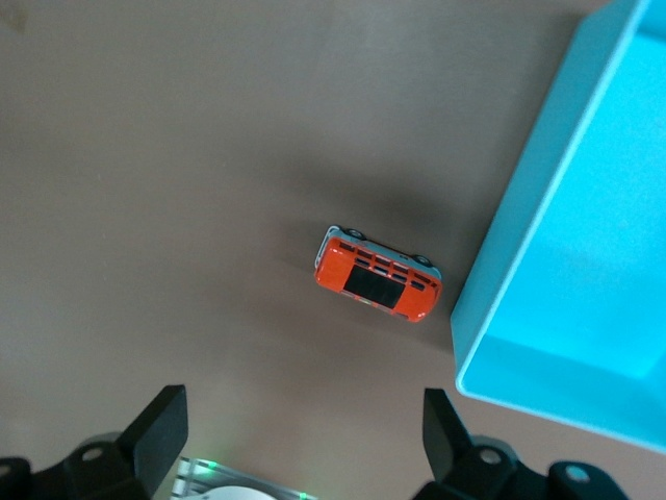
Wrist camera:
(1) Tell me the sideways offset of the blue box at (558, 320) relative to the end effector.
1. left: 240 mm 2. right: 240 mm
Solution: 2
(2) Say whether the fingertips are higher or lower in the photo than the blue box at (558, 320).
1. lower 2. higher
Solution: 1
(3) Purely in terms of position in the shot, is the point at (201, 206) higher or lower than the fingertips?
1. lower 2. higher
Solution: 2
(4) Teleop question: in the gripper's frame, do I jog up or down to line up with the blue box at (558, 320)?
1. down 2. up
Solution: 1
